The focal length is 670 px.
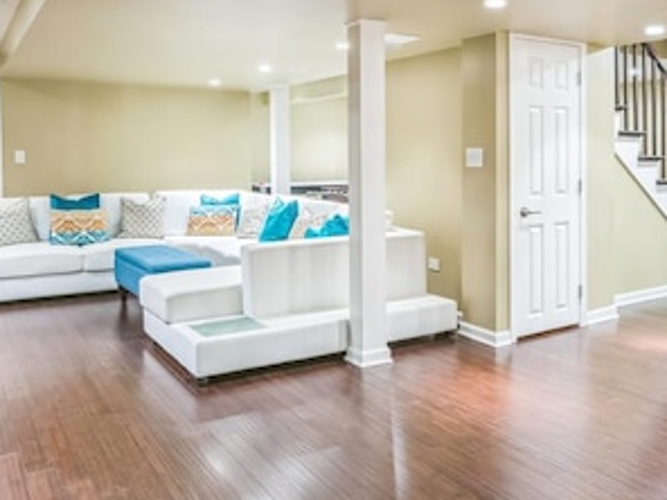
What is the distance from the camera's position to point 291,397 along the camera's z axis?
154 inches

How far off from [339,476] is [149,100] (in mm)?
6536

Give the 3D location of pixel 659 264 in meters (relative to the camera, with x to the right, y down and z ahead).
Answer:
(3.02, 0.15, 5.89)

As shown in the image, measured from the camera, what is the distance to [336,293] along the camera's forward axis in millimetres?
4868

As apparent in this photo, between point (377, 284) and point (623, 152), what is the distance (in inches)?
109

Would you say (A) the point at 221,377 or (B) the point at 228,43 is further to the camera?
(B) the point at 228,43

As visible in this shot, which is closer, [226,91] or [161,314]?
[161,314]

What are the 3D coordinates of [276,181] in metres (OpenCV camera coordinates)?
(-0.63, -0.83, 8.01)

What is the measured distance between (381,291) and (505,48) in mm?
1877

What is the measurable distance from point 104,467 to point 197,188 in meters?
5.89

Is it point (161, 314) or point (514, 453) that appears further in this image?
point (161, 314)

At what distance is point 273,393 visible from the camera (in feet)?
13.1

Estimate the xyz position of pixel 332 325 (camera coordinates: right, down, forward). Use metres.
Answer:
(0.02, 0.47, 4.51)

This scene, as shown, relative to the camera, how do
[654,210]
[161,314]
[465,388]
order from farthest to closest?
[654,210], [161,314], [465,388]

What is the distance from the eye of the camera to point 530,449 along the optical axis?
305 centimetres

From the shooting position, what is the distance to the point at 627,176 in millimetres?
5615

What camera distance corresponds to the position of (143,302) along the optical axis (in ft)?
17.2

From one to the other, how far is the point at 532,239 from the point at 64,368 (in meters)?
3.18

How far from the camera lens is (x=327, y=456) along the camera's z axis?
313cm

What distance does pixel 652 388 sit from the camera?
3.68m

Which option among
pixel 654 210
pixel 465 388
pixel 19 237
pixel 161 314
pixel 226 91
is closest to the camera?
pixel 465 388

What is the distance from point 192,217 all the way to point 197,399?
12.1 feet

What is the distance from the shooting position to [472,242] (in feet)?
15.9
